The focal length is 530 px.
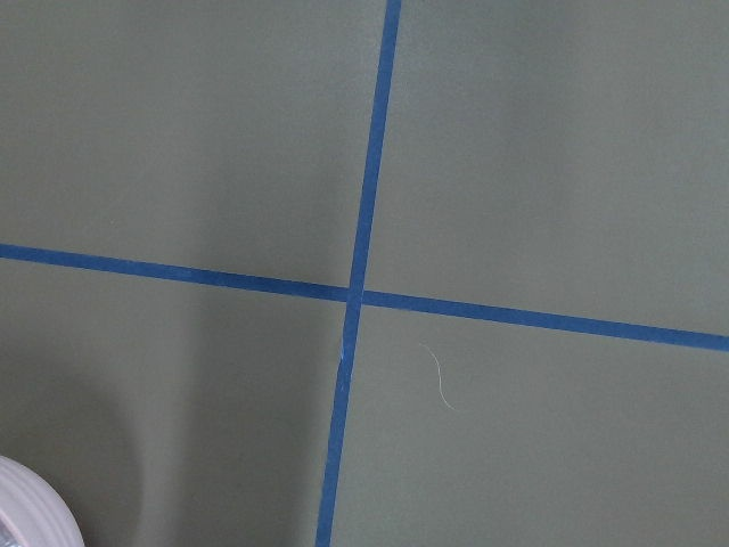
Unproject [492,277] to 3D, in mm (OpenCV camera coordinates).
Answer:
(86, 4, 359)

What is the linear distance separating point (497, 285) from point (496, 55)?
15.9 centimetres

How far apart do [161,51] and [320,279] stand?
0.652 feet

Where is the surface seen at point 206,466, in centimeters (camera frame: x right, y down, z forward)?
(-11.0, 13.5, 36.3)

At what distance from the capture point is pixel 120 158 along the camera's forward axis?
14.71 inches

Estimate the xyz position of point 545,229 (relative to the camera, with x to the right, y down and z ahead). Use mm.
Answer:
(122, -29, 359)

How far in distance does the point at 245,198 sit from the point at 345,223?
0.238 ft

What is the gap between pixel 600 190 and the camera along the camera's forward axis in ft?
1.174

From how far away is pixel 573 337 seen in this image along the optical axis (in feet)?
1.167

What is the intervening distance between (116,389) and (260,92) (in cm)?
23.1

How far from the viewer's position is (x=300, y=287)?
0.365 meters

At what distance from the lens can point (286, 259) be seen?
0.366 m

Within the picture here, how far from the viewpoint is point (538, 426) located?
1.164 feet

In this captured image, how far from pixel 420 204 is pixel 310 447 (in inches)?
7.21

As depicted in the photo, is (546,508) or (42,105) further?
(42,105)

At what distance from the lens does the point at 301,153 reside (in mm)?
368

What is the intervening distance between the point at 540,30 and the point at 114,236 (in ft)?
1.084

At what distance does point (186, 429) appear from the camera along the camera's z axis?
36.5cm

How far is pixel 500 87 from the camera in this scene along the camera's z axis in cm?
36.3
